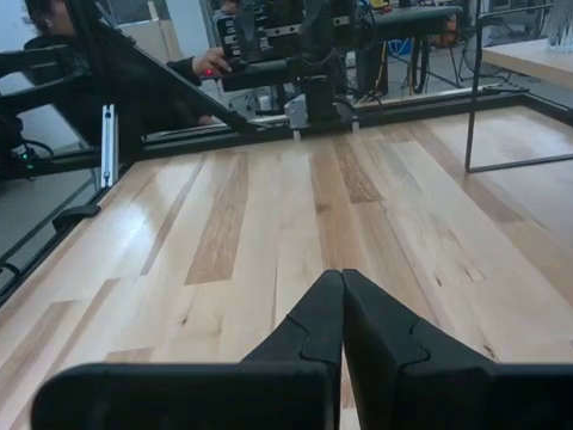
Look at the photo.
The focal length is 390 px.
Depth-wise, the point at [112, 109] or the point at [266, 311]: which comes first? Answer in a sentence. The nearer one is the point at [266, 311].
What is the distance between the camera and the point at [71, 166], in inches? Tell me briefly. Around 29.8 inches.
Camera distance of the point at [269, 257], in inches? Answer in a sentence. I'd say 15.3 inches.
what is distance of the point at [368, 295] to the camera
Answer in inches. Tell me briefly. 3.4 inches, roughly.
